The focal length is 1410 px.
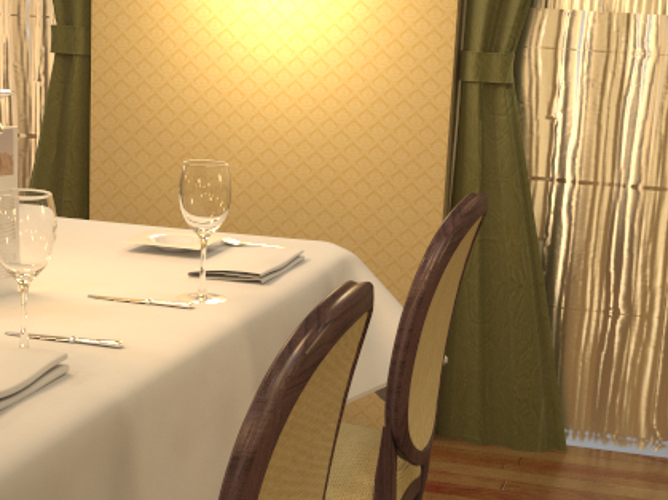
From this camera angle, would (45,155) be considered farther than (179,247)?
Yes

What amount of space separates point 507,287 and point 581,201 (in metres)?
0.33

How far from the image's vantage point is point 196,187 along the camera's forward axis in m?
2.31

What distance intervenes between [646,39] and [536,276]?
73cm

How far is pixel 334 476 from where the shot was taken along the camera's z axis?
2360mm

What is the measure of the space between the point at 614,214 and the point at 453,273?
1748mm

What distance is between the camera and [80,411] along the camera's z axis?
5.68ft

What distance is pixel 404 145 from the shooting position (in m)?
4.02

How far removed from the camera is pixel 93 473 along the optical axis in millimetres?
1708

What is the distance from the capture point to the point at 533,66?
407 cm

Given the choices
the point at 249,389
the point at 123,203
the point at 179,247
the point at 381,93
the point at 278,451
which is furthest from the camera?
the point at 123,203

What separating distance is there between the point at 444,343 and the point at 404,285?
151 centimetres

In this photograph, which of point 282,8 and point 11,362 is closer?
point 11,362

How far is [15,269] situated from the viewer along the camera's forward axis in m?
1.90

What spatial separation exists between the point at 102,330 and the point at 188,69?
2126mm

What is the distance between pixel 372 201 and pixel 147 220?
697 millimetres

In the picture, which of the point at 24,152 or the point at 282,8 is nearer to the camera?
the point at 282,8

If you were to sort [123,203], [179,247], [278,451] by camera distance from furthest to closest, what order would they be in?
[123,203]
[179,247]
[278,451]

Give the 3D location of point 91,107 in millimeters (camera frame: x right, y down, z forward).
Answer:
(-720, -422, 4247)

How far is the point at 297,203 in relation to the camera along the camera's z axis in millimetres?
4125

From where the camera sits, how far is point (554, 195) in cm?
412

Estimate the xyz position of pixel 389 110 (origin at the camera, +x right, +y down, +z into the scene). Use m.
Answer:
(0.16, -0.39, 4.01)

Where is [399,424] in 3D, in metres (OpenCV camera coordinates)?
(0.11, 0.28, 2.27)
